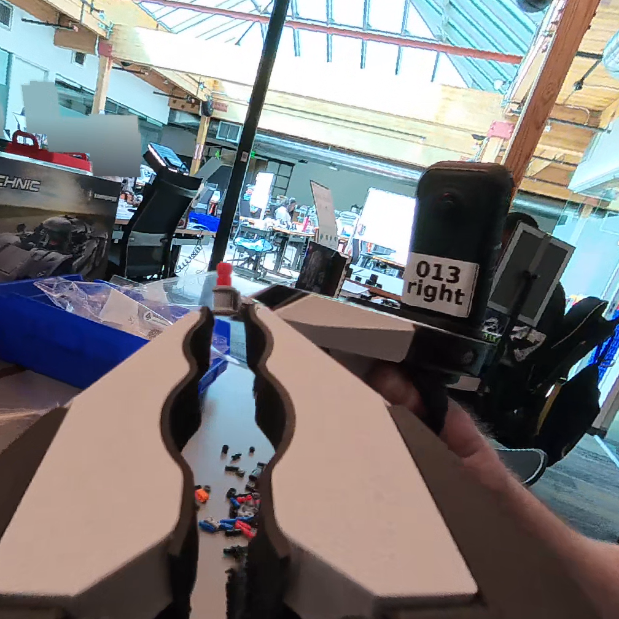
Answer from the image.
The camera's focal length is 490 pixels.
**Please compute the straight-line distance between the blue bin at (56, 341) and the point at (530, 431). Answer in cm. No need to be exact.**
It comes to 210 cm.

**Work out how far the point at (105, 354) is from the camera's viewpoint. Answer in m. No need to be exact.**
The point at (105, 354) sits about 0.59 m away.

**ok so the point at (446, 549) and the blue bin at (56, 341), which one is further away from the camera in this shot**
The blue bin at (56, 341), it's more distant.

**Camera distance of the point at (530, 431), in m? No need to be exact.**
2.23 m.

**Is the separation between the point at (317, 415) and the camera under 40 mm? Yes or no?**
no

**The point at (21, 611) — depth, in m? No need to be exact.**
Maybe 0.05 m.

